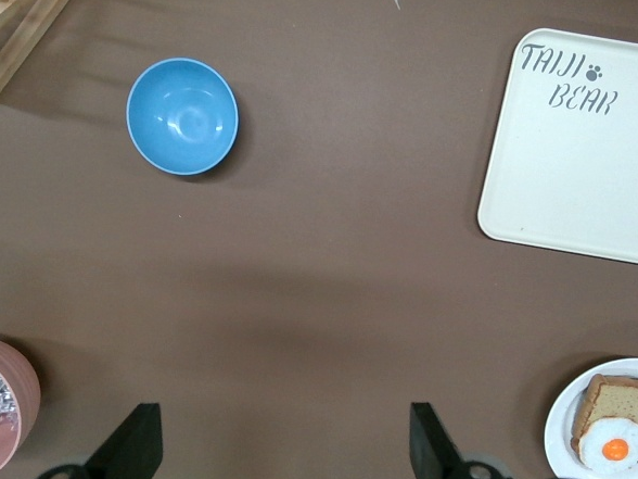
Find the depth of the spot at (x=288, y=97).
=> 54.7 cm.
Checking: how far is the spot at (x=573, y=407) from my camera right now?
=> 57.8 cm.
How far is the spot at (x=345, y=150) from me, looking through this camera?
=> 55.5 cm.
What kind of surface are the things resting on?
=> A plain brown tabletop
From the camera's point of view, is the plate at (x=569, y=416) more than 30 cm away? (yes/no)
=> Yes.
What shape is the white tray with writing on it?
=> It looks rectangular with rounded corners.
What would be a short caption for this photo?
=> Dishes and food seen from above
